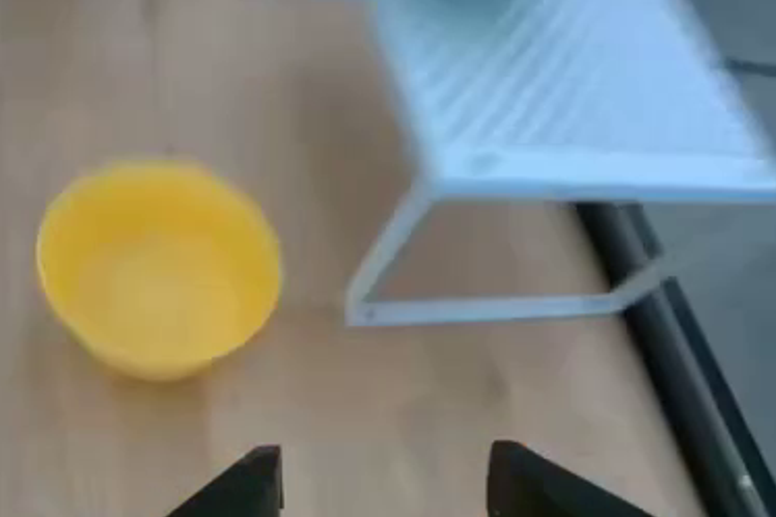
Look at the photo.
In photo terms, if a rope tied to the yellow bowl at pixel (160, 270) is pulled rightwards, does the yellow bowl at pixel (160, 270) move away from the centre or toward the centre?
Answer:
toward the centre
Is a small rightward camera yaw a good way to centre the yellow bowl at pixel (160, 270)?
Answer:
no
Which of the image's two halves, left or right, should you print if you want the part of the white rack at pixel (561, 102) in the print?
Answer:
right
